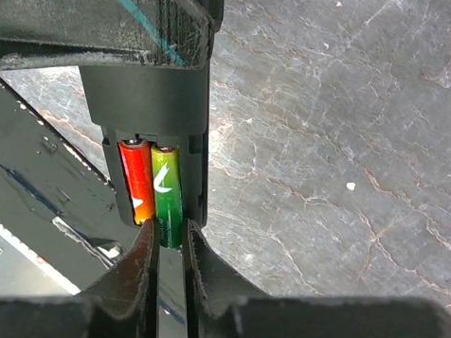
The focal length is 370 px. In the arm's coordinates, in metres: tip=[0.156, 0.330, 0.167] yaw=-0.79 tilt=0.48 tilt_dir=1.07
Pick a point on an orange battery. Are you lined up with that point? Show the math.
Orange battery: pixel (135, 151)
Going straight down, the gripper lands at: (170, 224)
Offset right in the picture ≈ -0.009 m
Offset up in the picture ≈ 0.036 m
Picture right, in the arm's axes = (cos(yaw), sin(yaw)) = (cos(-0.79), sin(-0.79)) = (0.704, -0.710)
Picture up, in the arm's axes = (-sin(yaw), cos(yaw)) = (0.710, 0.704)
Move = offset right × picture right + offset up × picture up = -0.009 × (0.704, -0.710) + 0.036 × (0.710, 0.704) = (0.019, 0.032) m
Target = tip + move = (0.156, 0.330) + (0.019, 0.032) = (0.175, 0.362) m
Length of the move = √(0.019² + 0.032²) = 0.037 m
Lined up (within 0.02 m)? 0.037 ≥ 0.02, so no
